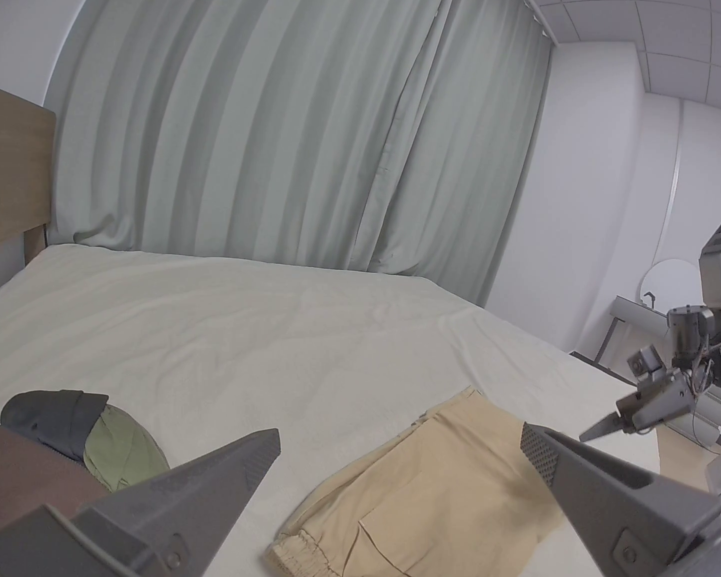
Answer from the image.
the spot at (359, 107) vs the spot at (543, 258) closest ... The spot at (359, 107)
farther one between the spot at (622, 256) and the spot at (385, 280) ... The spot at (622, 256)
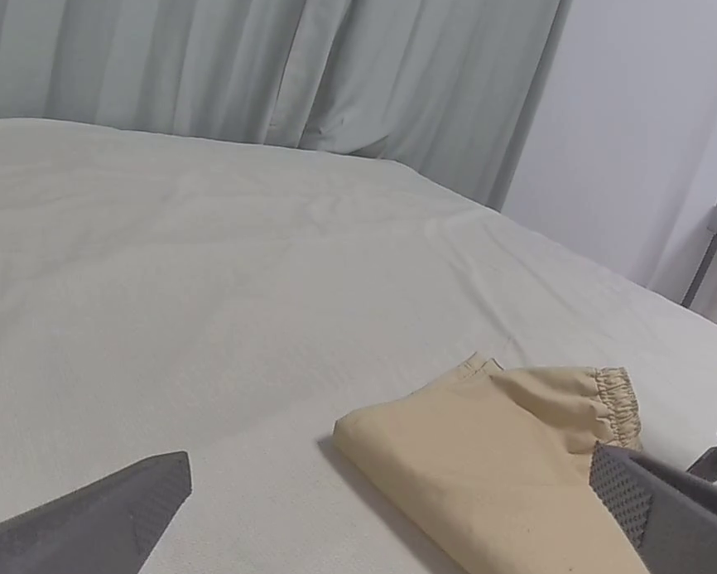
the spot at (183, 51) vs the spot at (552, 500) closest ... The spot at (552, 500)
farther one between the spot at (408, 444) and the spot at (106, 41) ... The spot at (106, 41)
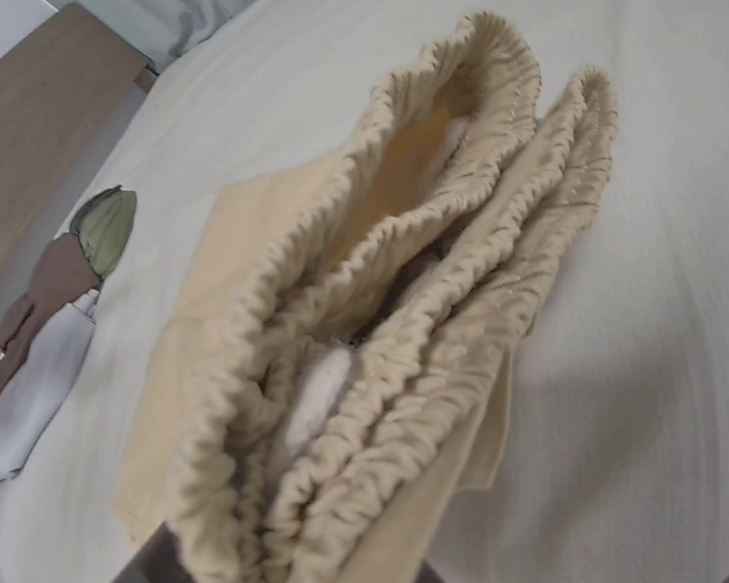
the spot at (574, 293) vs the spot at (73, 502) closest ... The spot at (574, 293)
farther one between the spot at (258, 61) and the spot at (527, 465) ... The spot at (258, 61)
